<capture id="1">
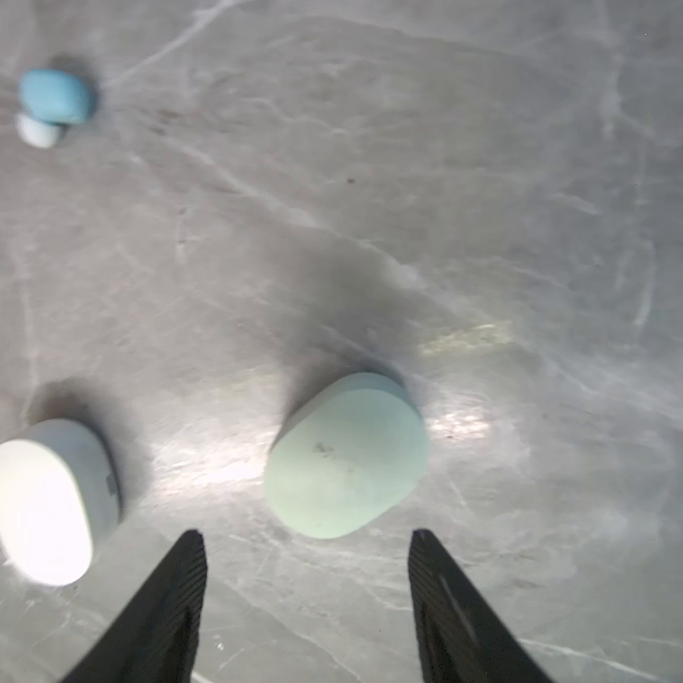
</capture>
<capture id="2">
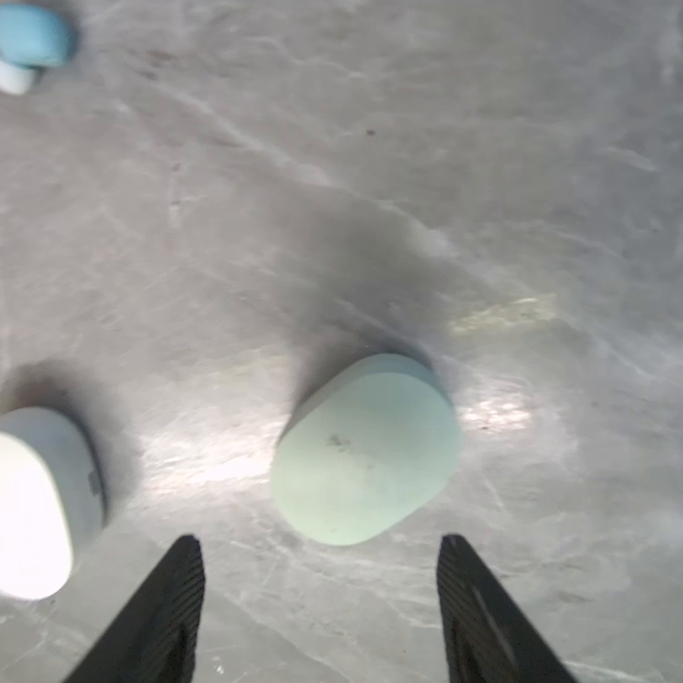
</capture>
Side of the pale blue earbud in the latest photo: left.
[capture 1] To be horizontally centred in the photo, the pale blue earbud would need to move right.
